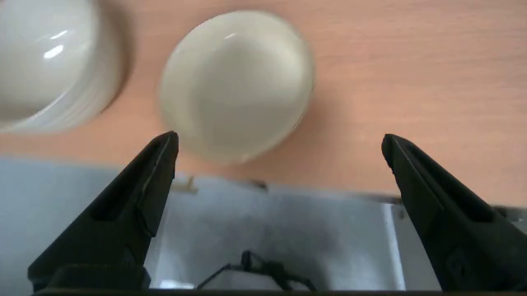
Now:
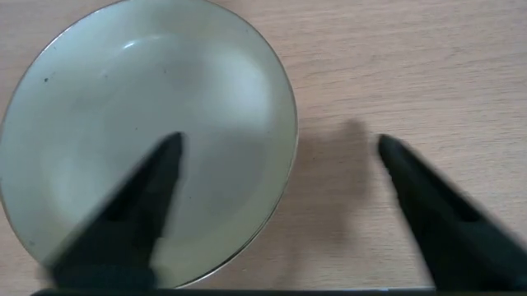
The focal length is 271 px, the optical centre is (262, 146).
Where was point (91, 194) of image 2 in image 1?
[195, 120]
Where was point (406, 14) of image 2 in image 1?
[399, 29]
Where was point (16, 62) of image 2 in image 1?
[157, 45]
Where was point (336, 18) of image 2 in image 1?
[352, 30]
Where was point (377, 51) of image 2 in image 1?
[375, 52]
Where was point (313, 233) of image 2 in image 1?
[317, 153]
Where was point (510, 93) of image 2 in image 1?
[457, 84]
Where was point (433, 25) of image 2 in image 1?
[416, 38]
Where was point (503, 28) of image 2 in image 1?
[463, 43]
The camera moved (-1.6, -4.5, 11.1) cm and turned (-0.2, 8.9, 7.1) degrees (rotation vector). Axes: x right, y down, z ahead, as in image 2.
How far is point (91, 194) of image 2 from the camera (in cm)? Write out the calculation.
Match in image 1: (195, 120)
Lens distortion: small
Without the rotation = (195, 120) rotated by (0.2, -8.9, -7.1) degrees = (145, 129)
Shift in y = 129 - 194 = -65 px
Pixels from centre = 129 - 146 = -17 px
Depth = (focal length · move down - pixels from centre · move ahead) / shift = (271 · (-4.5) - (-17) · 11.1) / (-65) = (-1219.5 - (-188.7)) / (-65) = -1030.8 / (-65) = 15.9 cm
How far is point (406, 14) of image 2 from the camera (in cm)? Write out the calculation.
Match in image 1: (399, 29)
Lens distortion: small
Without the rotation = (399, 29) rotated by (0.2, -8.9, -7.1) degrees = (336, 22)
Shift in x = 336 - 406 = -70 px
Pixels from centre = 336 - 262 = 74 px
Depth = (focal length · move right - pixels from centre · move ahead) / shift = (271 · (-1.6) - 74 · 11.1) / (-70) = (-433.6 - 821.4) / (-70) = -1255 / (-70) = 17.9 cm
